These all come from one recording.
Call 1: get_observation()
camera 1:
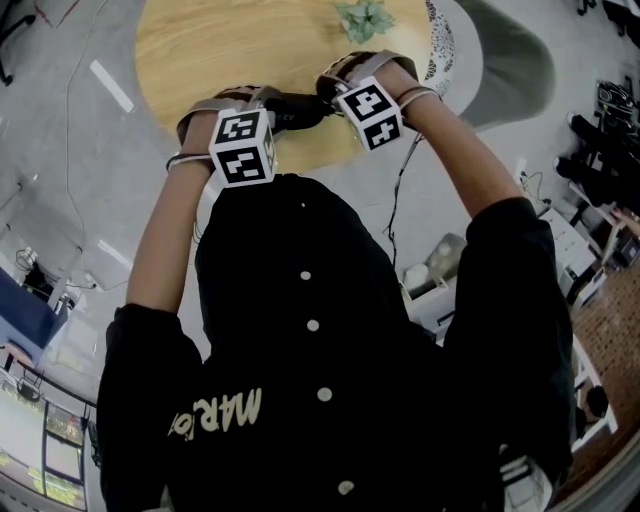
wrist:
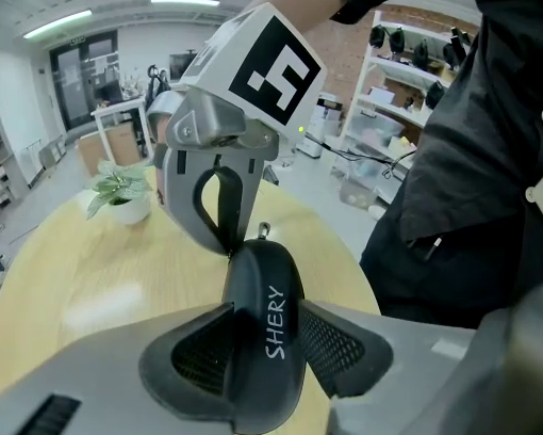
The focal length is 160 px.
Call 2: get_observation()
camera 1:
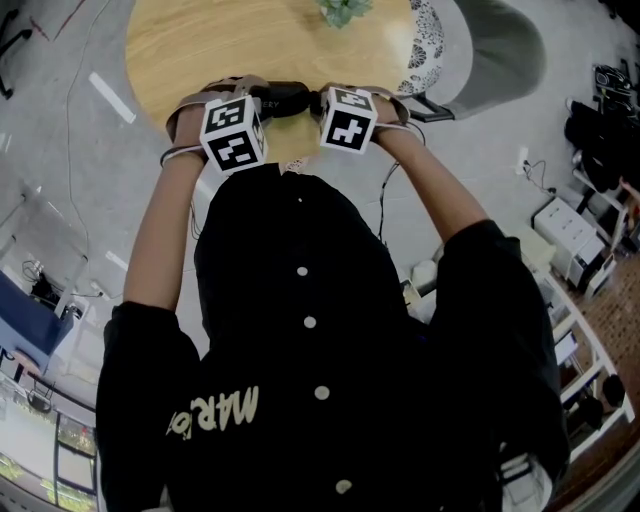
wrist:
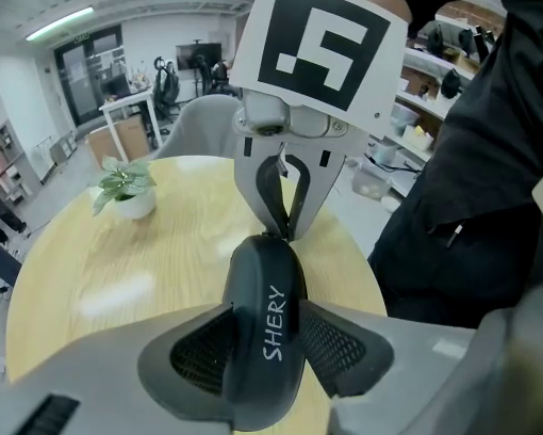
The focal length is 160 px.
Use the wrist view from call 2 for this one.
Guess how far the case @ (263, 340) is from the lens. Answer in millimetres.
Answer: 85
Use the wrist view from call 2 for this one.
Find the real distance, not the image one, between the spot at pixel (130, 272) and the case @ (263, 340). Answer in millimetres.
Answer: 176
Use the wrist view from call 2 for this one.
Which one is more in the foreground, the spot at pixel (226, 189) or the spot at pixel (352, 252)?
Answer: spot at pixel (352, 252)
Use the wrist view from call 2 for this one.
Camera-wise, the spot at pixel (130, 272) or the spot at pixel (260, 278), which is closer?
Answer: spot at pixel (260, 278)
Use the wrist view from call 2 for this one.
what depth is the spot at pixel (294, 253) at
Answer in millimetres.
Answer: 147
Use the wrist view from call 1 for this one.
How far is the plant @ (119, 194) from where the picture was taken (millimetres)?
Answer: 149
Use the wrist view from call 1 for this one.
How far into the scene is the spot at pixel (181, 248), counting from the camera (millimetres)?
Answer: 182
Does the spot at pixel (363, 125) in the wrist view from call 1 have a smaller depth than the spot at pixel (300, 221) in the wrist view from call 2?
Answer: no
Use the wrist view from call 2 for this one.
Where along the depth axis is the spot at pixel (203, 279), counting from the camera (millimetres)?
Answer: 159
